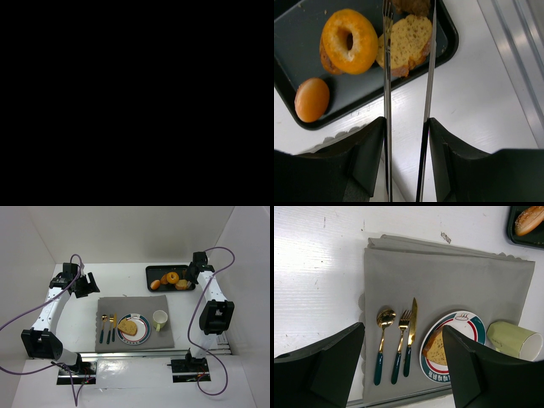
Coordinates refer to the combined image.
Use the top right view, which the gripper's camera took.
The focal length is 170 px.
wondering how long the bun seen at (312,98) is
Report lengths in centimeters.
8.6 centimeters

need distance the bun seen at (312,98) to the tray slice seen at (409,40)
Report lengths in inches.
7.8 inches

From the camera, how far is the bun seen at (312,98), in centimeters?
28.9 centimeters

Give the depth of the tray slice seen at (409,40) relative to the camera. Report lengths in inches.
10.6 inches

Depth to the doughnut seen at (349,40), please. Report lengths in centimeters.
26.3 centimeters

